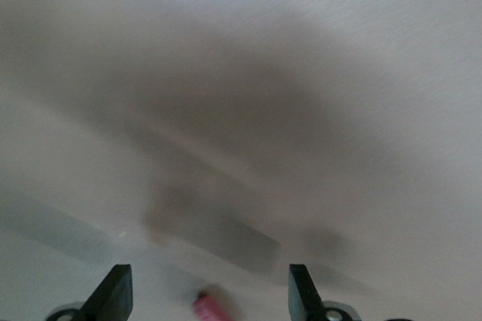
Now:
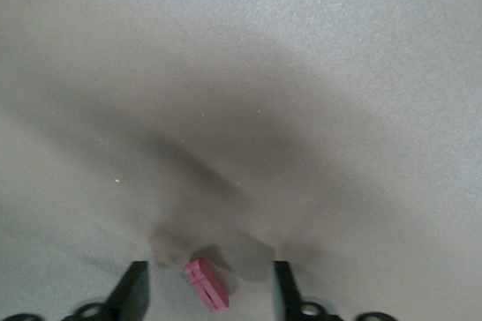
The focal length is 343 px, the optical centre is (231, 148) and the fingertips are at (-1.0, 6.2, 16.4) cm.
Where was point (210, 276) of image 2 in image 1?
[217, 310]
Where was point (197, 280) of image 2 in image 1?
[204, 316]
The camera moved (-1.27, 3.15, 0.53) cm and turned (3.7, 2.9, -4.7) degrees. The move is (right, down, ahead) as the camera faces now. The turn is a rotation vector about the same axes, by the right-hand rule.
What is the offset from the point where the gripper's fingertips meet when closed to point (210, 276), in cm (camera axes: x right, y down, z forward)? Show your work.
Match in image 1: (217, 310)
Lens distortion: small
With the camera's turn undone = (217, 310) rotated by (-3.7, -2.9, 4.7) degrees = (184, 336)
Shift in y = 336 − 276 = 60 px
Pixels from centre = 336 − 148 = 188 px
Depth = (focal length × move down − pixels from centre × move ahead) ÷ shift = (343 × 3.15 − 188 × 0.53) ÷ 60 = (1080.45 − 99.64) ÷ 60 = 980.81 ÷ 60 = 16.3 cm
Right of the camera = (x − centre x) × depth ÷ focal length = (210 − 231) × 16.3 ÷ 343 = -1.0 cm
Down from the camera = (y − centre y) × depth ÷ focal length = (276 − 148) × 16.3 ÷ 343 = 6.1 cm
From the fingertips = (right, down, depth) − fingertips = (-1.0, 6.1, 16.3) − (-1.0, 6.2, 16.4) = (0.0, -0.1, -0.1) cm
Is that point where the fingertips would close? yes
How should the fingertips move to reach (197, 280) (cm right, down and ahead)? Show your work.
Match in image 1: (204, 316)
Lens distortion: small
With the camera's turn undone = (204, 316) rotated by (-3.7, -2.9, 4.7) degrees = (170, 342)
Shift in y = 342 − 280 = 62 px
Pixels from centre = 342 − 148 = 194 px
Depth = (focal length × move down − pixels from centre × move ahead) ÷ shift = (343 × 3.15 − 194 × 0.53) ÷ 62 = (1080.45 − 102.82) ÷ 62 = 977.63 ÷ 62 = 15.8 cm
Right of the camera = (x − centre x) × depth ÷ focal length = (197 − 231) × 15.8 ÷ 343 = -1.6 cm
Down from the camera = (y − centre y) × depth ÷ focal length = (280 − 148) × 15.8 ÷ 343 = 6.1 cm
From the fingertips = (right, down, depth) − fingertips = (-1.6, 6.1, 15.8) − (-1.0, 6.2, 16.4) = (-0.6, -0.1, -0.6) cm
Is that point where the fingertips would close? yes
